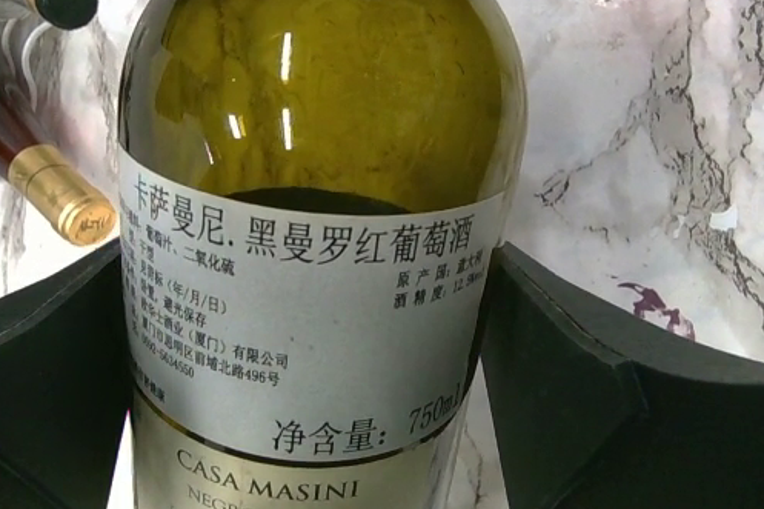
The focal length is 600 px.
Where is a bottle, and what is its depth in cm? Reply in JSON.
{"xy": [322, 100], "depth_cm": 8.7}
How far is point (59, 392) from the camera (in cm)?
9.2
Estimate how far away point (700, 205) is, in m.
0.183
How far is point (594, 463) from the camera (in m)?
0.075
